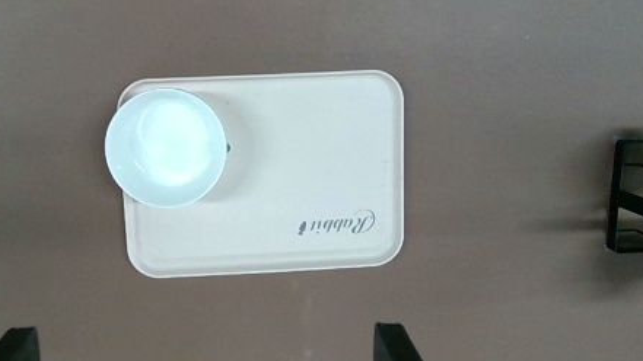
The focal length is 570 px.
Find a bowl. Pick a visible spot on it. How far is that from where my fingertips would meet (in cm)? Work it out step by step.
Where the fingertips would meet: at (209, 336), depth ≈ 16.4 cm
Bowl: at (164, 139), depth ≈ 59.1 cm
Ahead = object depth - fingertip depth = 59.1 - 16.4 = 42.7 cm
Right of the fingertips ≈ -7.4 cm
Down from the fingertips ≈ -4.5 cm
Straight-line distance = √(ahead² + right² + down²) = √(42.7² + (-7.4)² + (-4.5)²) = 43.6 cm
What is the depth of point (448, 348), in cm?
65.8
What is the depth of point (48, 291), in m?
0.63
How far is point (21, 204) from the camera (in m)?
0.61
